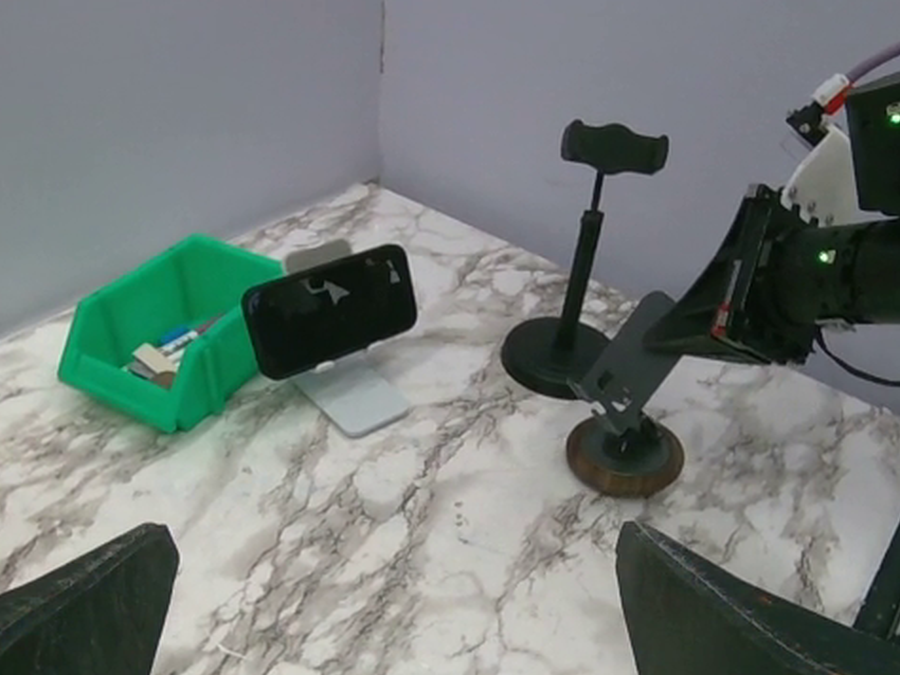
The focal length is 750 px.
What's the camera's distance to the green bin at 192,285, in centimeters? The green bin at 192,285 sits about 69.2 cm away.
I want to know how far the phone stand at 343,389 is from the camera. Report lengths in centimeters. 65.0 cm, roughly.
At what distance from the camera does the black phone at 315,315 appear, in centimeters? Its depth is about 58.9 cm.
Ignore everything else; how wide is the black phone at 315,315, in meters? Somewhere near 0.075 m.
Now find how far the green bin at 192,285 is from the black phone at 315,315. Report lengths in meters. Just about 0.173 m.
